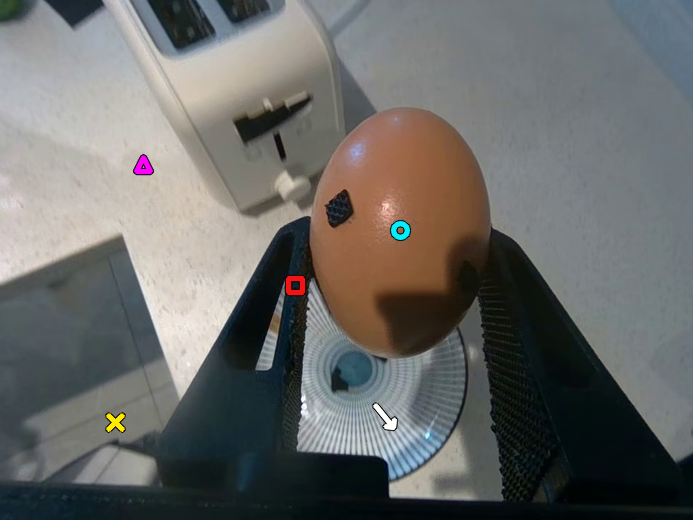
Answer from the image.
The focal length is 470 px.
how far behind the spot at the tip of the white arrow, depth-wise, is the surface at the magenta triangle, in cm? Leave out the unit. 8.3
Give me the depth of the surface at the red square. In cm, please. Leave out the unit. 10.2
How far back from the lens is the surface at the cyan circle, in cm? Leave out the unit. 9.1
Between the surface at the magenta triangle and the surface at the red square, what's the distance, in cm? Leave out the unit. 41.5
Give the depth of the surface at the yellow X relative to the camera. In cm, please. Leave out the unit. 114.8
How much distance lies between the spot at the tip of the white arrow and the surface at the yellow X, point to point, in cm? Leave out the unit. 102.7
